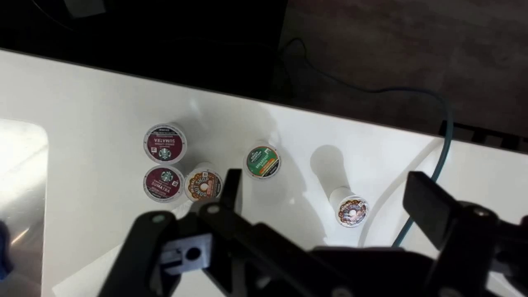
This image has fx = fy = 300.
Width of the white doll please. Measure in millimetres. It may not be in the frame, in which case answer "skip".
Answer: skip
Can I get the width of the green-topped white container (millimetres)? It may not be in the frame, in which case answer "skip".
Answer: 48
